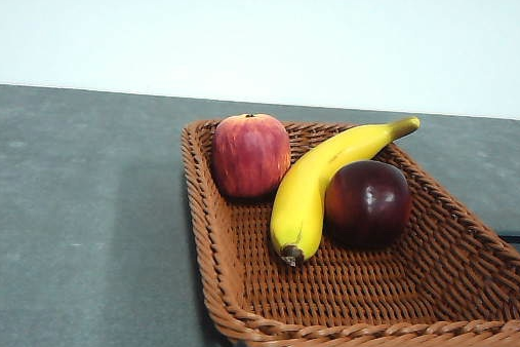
If the robot picked up the red apple, which horizontal direction would it need to carry it to reach the dark maroon fruit located at (366, 202)? Answer in JSON. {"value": "right"}
Hey, the place where the banana located at (318, 182) is: how would the red apple located at (250, 153) have to move to get there, in the camera's left/right, up/down and forward/back? I need it in m. Positive means right and up and forward. Answer in JSON. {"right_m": 0.053, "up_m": -0.024, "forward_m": -0.008}
Does the dark maroon fruit located at (366, 202) stay within the width that fits between gripper fingers opened to 0.04 m? Answer in JSON. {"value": false}
Given a maximum jaw aperture of 0.04 m, is the red apple too wide to be grasped between the jaws? Answer in JSON. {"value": true}
